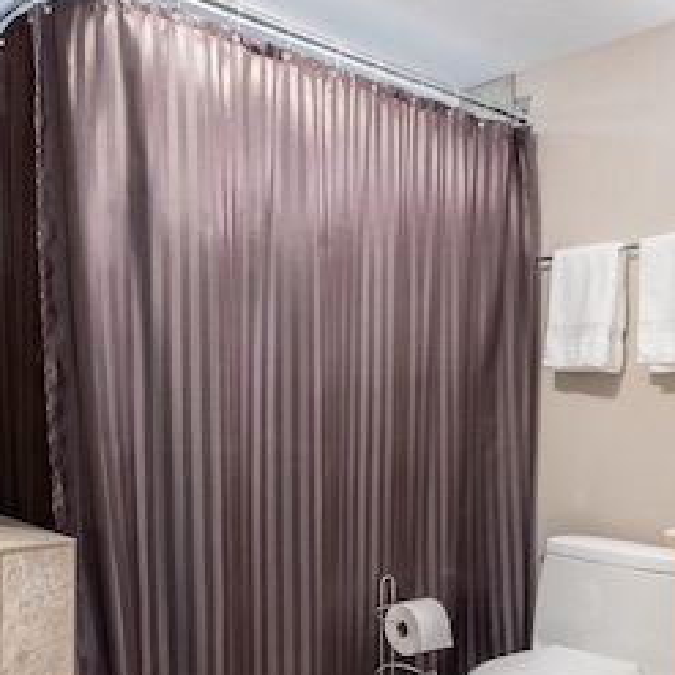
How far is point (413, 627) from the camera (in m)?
2.051
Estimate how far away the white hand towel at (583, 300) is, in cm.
238.5
